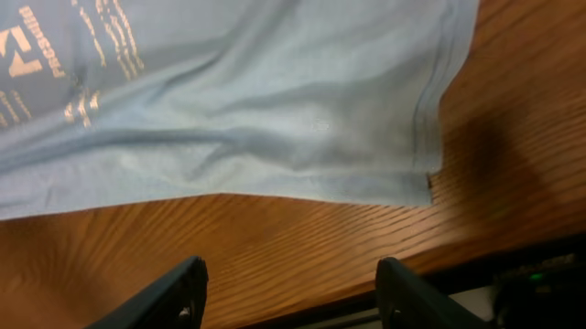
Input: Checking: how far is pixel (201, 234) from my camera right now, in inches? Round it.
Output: 11 in
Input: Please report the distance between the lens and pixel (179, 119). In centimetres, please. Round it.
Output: 24 cm
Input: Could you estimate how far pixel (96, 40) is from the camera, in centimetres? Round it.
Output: 23 cm
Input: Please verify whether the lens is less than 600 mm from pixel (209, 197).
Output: yes
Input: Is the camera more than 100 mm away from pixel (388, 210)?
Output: yes
